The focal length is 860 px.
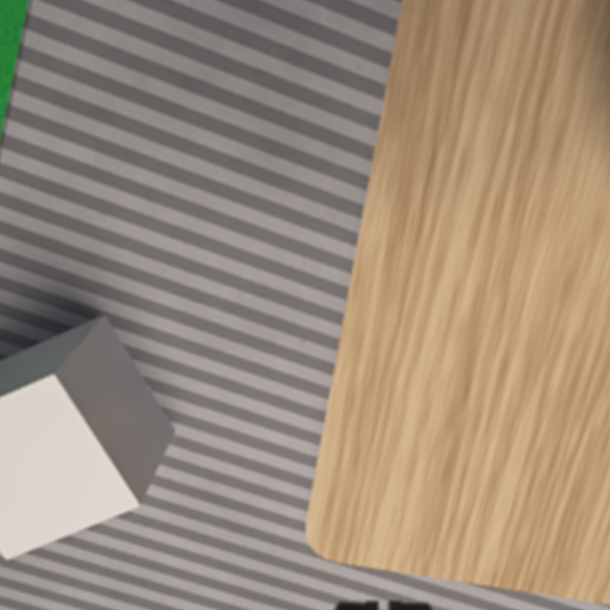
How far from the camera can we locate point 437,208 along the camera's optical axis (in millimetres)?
271

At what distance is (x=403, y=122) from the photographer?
0.263 meters

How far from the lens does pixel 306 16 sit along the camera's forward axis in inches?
10.10

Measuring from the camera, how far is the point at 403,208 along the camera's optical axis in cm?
27.2

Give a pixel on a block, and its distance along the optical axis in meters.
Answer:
(50,439), 0.257 meters

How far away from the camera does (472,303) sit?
0.281 m

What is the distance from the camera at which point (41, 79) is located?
0.270 metres

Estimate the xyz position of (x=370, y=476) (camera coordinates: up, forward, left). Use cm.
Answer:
(-6.2, 30.6, -2.4)

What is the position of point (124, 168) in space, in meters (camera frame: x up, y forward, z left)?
(0.042, 0.277, 0.056)

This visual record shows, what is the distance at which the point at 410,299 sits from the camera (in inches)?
11.12

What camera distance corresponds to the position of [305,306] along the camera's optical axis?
0.288 meters
